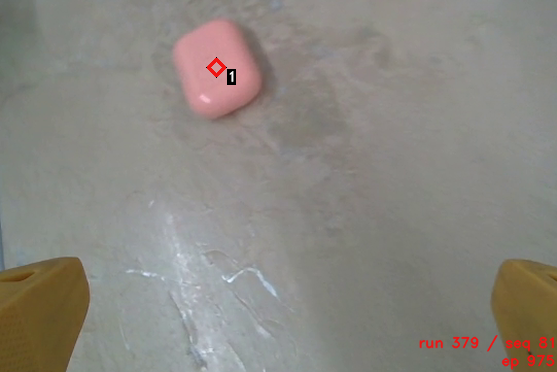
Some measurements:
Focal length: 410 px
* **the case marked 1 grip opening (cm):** 4.5
